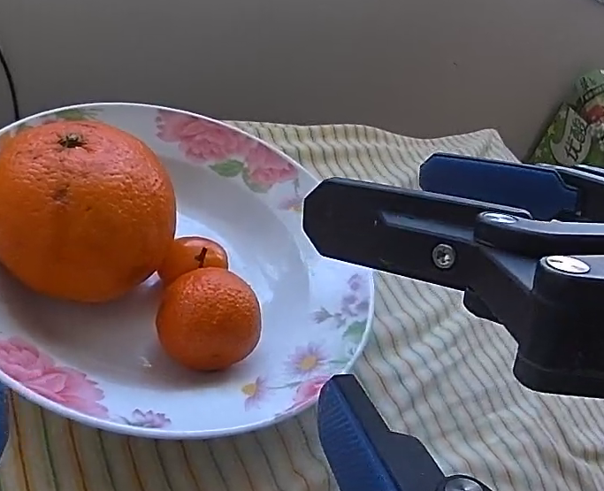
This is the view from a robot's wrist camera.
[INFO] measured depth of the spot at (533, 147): 32.9 inches.
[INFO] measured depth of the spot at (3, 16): 13.9 inches.
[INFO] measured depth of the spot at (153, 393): 6.6 inches.
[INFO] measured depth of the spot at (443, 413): 9.2 inches.
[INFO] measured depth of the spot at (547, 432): 9.7 inches.
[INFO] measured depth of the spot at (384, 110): 24.8 inches.
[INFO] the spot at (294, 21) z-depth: 19.2 inches.
